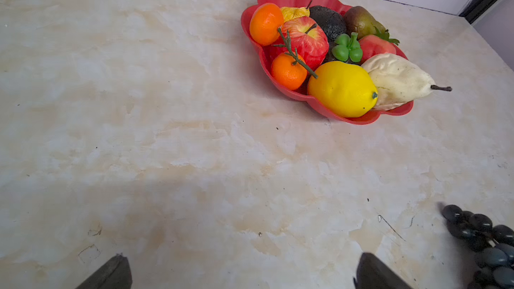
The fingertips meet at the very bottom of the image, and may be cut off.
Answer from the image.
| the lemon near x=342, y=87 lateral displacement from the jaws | right 0.112 metres |
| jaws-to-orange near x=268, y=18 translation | right 0.033 metres, up 0.076 metres and forward 0.234 metres |
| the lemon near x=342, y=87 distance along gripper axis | 0.192 metres |
